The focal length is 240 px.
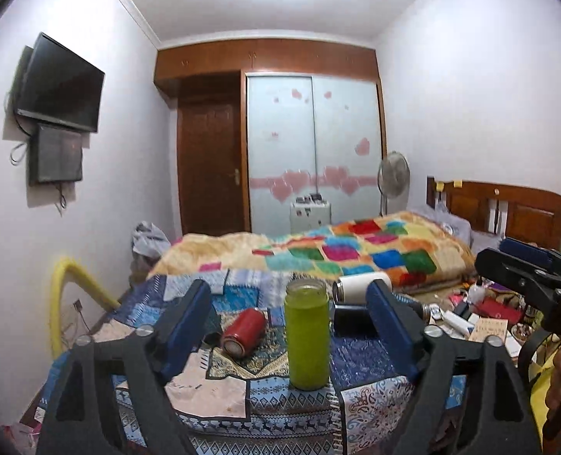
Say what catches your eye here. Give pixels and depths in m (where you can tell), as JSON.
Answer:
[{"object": "bed", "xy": [347, 253], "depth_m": 1.050}, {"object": "white cup", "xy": [361, 286]}, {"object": "lime green cup", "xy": [307, 336], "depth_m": 0.292}, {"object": "table", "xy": [289, 403], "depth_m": 0.280}, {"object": "red cup", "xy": [243, 332], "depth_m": 0.407}]

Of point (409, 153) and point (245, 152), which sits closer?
point (409, 153)

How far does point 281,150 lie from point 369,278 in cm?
201.5

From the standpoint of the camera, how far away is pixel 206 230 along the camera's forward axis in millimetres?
3009

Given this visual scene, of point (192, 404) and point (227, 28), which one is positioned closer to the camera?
point (192, 404)

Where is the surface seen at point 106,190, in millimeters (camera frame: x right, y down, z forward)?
(-1276, -259, 1388)

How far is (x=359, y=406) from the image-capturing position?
0.876ft

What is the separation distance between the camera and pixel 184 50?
1.93 m

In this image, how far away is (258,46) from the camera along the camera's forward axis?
6.597ft

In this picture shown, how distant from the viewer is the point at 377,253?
3.401ft

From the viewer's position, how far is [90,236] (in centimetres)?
117.4

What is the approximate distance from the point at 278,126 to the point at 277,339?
7.268 ft

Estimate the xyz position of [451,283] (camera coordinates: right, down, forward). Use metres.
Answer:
(0.814, 0.279, 0.902)

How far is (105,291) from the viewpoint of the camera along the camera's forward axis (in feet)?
4.10

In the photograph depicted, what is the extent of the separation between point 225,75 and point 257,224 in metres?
1.68

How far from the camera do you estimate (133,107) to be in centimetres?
167.1

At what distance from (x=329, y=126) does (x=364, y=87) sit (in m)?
0.67

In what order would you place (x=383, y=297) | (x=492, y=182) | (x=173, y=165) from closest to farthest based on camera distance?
(x=383, y=297) < (x=492, y=182) < (x=173, y=165)
